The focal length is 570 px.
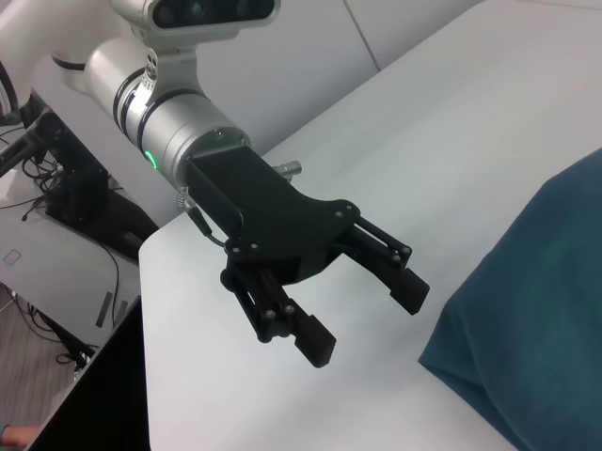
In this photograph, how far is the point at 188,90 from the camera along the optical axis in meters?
0.366

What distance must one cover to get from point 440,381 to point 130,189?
0.564 m

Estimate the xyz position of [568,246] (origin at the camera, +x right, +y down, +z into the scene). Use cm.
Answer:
(14.7, 1.0, 32.3)

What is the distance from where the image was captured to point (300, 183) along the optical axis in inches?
26.57

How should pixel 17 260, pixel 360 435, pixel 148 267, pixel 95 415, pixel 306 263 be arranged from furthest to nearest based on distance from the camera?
pixel 17 260
pixel 148 267
pixel 95 415
pixel 360 435
pixel 306 263

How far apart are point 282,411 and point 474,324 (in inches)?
6.49

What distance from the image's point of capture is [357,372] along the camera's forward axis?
407 mm

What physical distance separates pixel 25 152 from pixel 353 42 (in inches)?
36.52

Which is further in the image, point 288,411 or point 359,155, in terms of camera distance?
point 359,155

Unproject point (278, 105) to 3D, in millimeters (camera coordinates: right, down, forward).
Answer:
(-40, -176, 815)

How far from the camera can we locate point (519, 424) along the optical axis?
28.3cm

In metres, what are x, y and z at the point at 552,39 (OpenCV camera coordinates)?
(0.259, -0.199, 0.607)

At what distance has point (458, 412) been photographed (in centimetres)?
34.2

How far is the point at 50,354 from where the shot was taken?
2346mm

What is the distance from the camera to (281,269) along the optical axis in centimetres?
29.0

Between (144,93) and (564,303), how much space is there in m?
0.274

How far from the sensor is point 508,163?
0.492m

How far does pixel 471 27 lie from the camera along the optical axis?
73.9cm

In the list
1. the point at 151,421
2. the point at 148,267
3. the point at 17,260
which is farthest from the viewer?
the point at 17,260

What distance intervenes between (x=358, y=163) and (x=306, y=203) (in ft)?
1.091

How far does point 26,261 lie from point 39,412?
78.7 cm

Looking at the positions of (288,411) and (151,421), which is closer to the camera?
(288,411)
